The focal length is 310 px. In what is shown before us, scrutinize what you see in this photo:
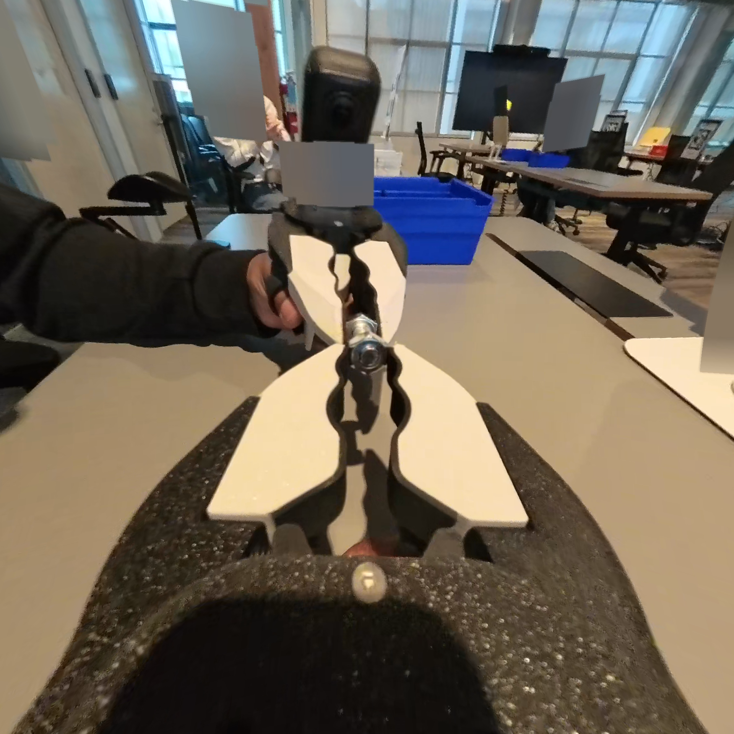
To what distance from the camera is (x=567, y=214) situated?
12.773 feet

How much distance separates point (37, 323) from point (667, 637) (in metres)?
0.519

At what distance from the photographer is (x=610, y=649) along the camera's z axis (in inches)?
1.78

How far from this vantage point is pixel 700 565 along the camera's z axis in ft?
0.555

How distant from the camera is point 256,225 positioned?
0.681 m

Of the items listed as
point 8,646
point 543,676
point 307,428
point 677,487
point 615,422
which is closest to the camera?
point 543,676

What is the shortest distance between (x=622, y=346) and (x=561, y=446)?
19.2 cm

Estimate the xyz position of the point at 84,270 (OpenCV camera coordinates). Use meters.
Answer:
(-0.268, -0.092, 0.292)

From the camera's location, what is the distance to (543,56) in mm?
4320

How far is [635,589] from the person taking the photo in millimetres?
160

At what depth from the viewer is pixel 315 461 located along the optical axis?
0.073 meters

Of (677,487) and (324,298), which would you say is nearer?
(324,298)

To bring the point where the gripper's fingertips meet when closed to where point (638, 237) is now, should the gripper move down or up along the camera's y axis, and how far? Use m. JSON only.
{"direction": "up", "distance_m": 0.915}

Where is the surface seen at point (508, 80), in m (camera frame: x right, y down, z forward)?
(2.042, -4.125, 4.440)

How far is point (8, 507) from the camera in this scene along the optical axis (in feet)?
0.598

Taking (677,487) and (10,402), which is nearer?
(677,487)

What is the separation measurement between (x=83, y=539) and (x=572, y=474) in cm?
30.2

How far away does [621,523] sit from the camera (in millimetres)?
186

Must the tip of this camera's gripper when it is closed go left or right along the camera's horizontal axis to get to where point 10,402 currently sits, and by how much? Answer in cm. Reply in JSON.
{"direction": "left", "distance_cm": 32.3}

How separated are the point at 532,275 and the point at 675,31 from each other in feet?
26.652

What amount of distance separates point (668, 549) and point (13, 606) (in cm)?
34.1

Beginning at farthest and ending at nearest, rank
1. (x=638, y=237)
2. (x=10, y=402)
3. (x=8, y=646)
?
1. (x=638, y=237)
2. (x=10, y=402)
3. (x=8, y=646)

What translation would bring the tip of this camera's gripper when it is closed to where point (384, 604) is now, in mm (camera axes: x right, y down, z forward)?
(3, 46, -97)

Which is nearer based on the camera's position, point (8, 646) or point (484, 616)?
point (484, 616)

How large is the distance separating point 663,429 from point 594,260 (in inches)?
17.22

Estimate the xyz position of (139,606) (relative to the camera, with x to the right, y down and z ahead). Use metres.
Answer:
(-0.036, 0.038, 0.049)

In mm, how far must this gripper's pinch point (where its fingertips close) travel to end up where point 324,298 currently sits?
40
